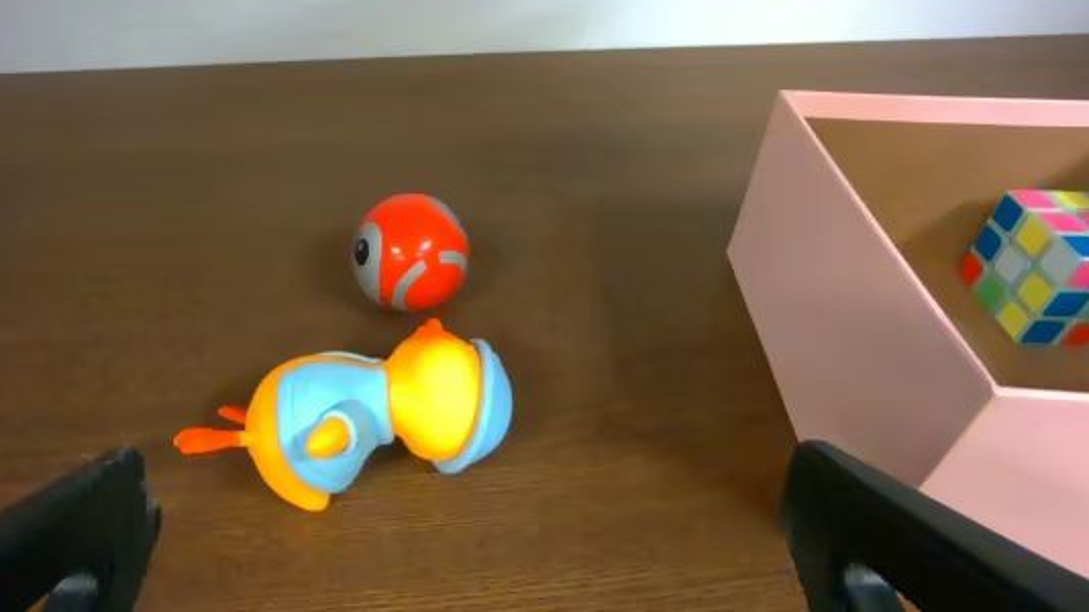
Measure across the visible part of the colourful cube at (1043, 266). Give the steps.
Physical size ≈ 7.5 cm
Opposite edges: (1043, 190), (1043, 343)
Apparent size = 343 − 190 = 153 px
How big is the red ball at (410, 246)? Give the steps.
Physical size ≈ 5.5 cm
Opposite edges: (410, 194), (410, 309)
Apparent size = 309 − 194 = 115 px
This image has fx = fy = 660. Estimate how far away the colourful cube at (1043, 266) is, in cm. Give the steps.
Depth = focal length × physical size ÷ apparent size = 660 × 7.5 ÷ 153 = 32.4 cm
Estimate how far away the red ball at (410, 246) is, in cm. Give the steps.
Depth = focal length × physical size ÷ apparent size = 660 × 5.5 ÷ 115 = 31.6 cm
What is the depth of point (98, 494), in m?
0.082
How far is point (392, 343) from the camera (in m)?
0.328
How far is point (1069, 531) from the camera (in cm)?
21.0
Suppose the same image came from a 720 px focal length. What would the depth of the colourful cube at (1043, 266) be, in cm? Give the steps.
Depth = focal length × physical size ÷ apparent size = 720 × 7.5 ÷ 153 = 35.3 cm
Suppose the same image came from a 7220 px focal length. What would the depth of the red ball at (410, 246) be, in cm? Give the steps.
Depth = focal length × physical size ÷ apparent size = 7220 × 5.5 ÷ 115 = 345.3 cm
